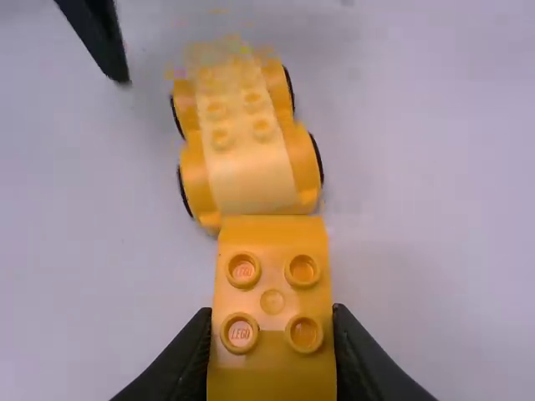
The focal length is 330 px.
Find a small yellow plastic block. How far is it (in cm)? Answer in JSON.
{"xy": [272, 351], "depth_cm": 8.2}
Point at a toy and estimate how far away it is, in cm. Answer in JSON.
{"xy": [252, 160], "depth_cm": 12.4}
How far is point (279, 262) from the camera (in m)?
0.091
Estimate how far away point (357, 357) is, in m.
0.064
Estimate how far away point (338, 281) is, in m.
0.134
